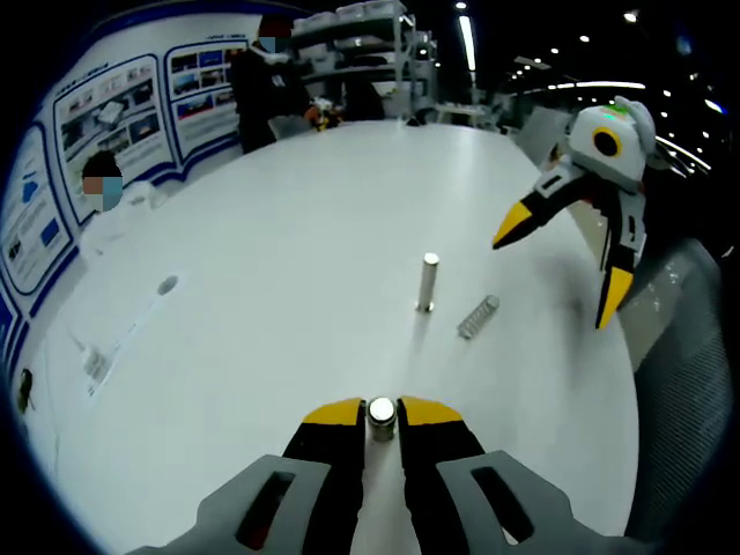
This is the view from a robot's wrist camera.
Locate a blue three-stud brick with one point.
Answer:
Can't see any blue three-stud brick
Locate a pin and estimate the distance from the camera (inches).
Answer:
column 380, row 409, 4.2 inches
